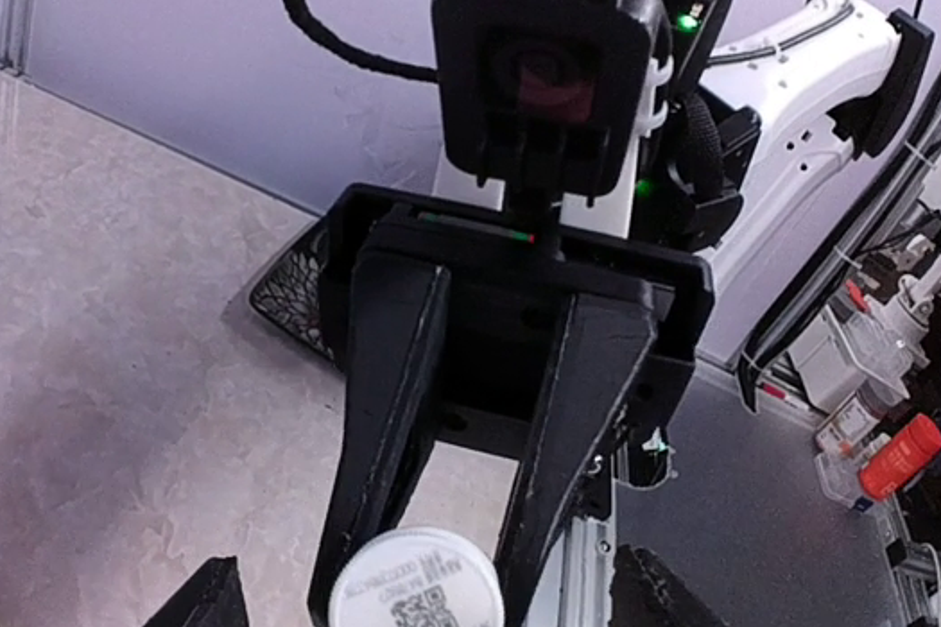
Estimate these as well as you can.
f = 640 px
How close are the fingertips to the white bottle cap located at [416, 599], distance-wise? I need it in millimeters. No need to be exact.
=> 14
